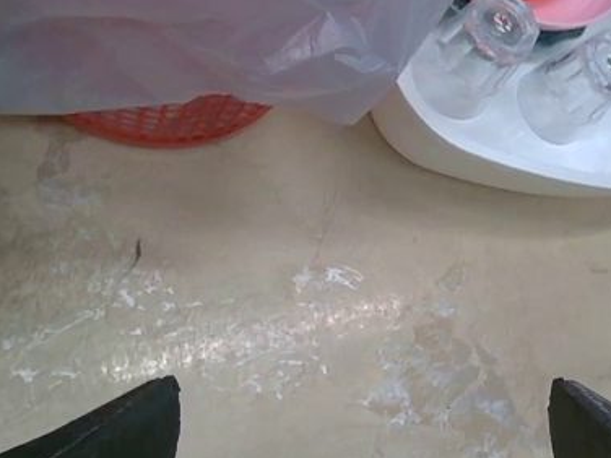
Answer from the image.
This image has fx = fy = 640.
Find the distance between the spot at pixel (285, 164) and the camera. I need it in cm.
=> 40.0cm.
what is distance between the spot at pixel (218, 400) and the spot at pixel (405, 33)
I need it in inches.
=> 8.8in.
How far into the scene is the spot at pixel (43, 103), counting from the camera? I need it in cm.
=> 26.2cm.
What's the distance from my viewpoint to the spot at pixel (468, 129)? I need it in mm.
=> 451mm.
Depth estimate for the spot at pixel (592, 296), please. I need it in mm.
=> 444mm.
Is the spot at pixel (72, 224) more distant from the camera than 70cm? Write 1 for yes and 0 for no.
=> 0
